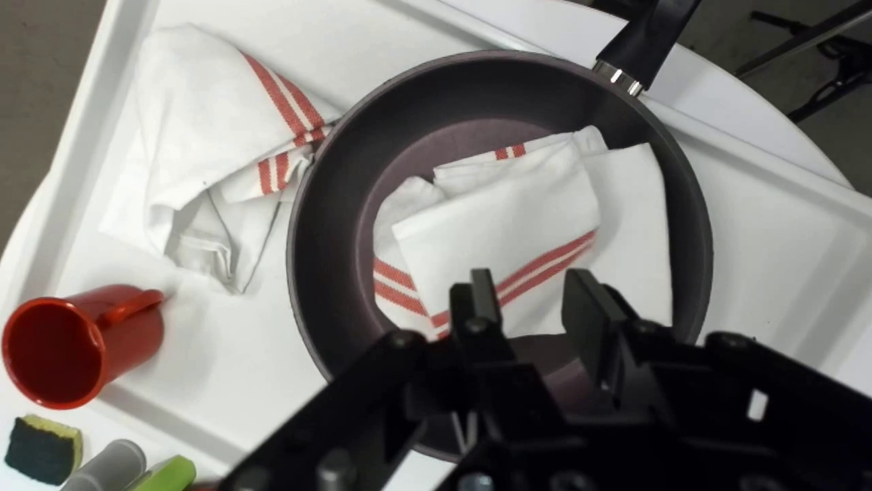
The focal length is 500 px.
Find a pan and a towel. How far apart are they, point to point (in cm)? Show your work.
Pan: pixel (479, 101), depth: about 38.2 cm
Towel: pixel (543, 206), depth: about 35.2 cm
Difference across the image: about 9.3 cm
Depth difference = 38.2 - 35.2 = 3.0 cm
Straight-line distance = sqrt(difference across the image^2 + depth difference^2) = sqrt(9.3^2 + 3.0^2) = 9.8 cm
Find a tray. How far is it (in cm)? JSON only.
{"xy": [231, 376], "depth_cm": 46.4}
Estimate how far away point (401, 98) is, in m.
0.361
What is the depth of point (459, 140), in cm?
39.6
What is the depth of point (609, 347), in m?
0.136
